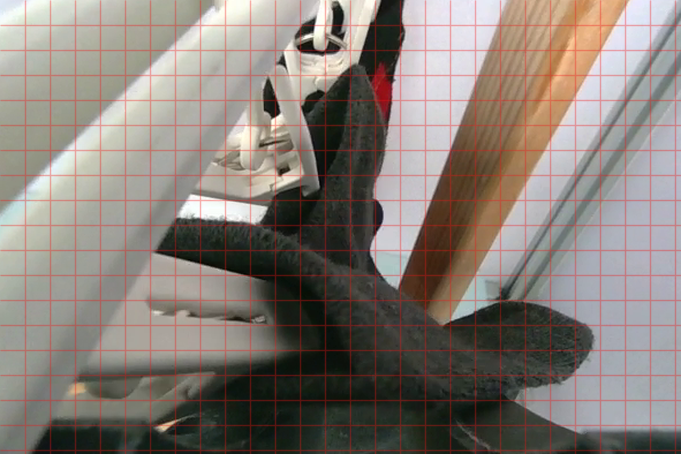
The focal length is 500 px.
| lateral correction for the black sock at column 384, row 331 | right by 0.4 cm |
